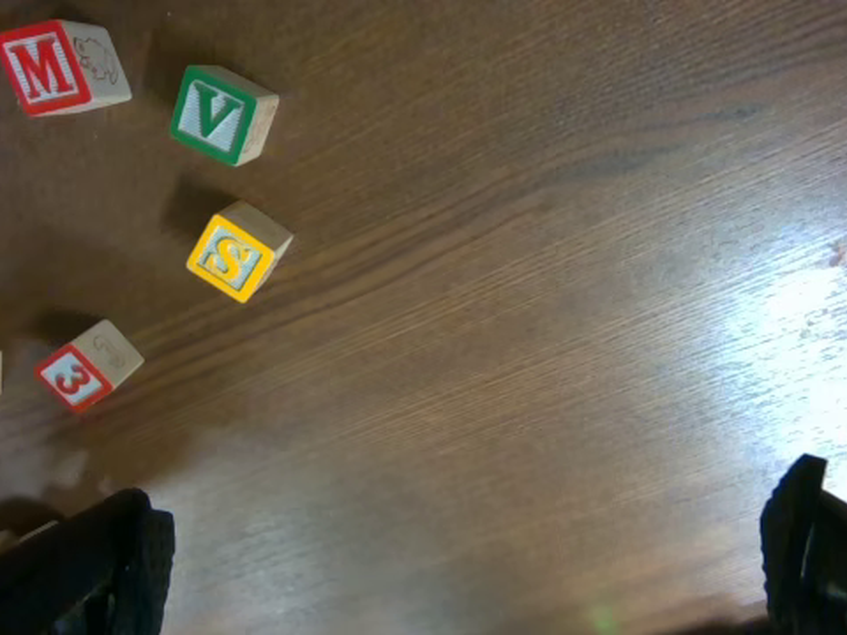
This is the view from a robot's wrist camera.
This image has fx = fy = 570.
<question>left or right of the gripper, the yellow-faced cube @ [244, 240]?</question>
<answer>Left.</answer>
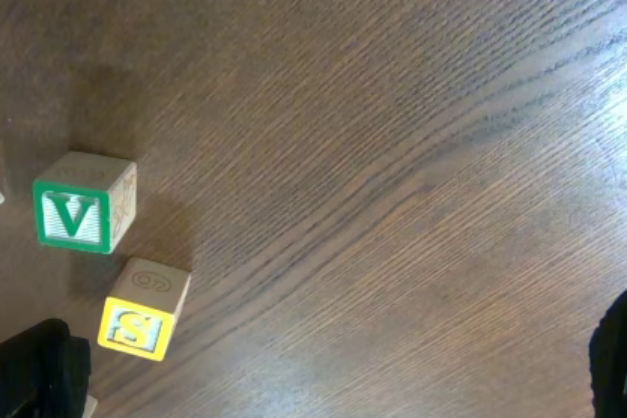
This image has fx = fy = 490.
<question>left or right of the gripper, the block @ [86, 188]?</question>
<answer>Left.</answer>
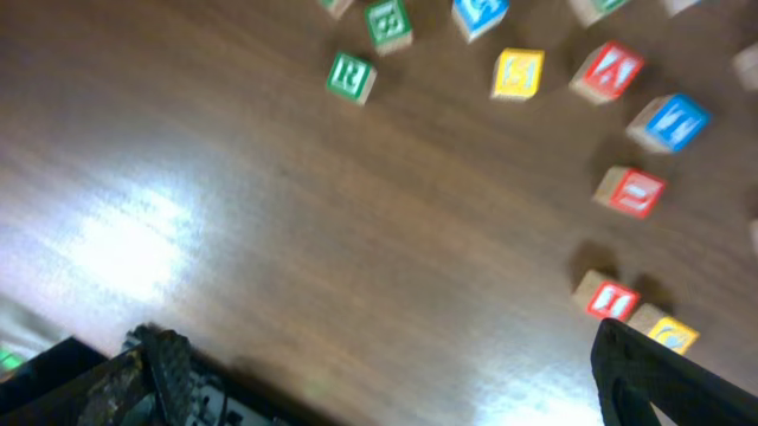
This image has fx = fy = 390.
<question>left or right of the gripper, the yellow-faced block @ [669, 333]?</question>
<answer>Right.</answer>
